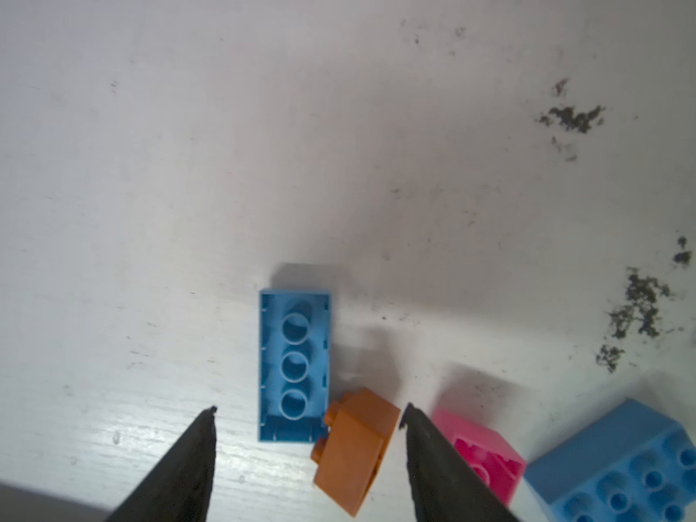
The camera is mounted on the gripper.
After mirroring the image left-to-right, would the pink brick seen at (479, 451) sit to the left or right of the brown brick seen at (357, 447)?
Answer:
Left
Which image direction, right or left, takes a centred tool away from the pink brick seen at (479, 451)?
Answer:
Left
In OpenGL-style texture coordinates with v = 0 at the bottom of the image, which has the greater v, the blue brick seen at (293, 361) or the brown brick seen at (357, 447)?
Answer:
The blue brick
